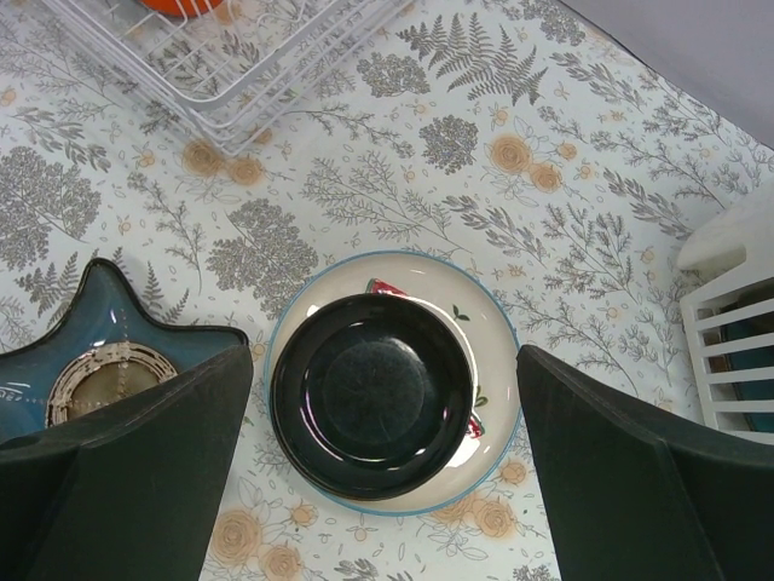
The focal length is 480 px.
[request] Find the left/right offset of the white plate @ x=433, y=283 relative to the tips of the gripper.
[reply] Right: 3.9 cm.
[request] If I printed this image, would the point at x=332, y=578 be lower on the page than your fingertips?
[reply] Yes.
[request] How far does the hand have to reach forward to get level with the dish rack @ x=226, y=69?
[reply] Roughly 38.1 cm.
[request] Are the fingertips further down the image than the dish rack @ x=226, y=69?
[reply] Yes.
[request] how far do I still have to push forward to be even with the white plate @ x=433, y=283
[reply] Roughly 18.4 cm.
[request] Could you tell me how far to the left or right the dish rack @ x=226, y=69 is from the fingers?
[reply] Left: 15.7 cm.
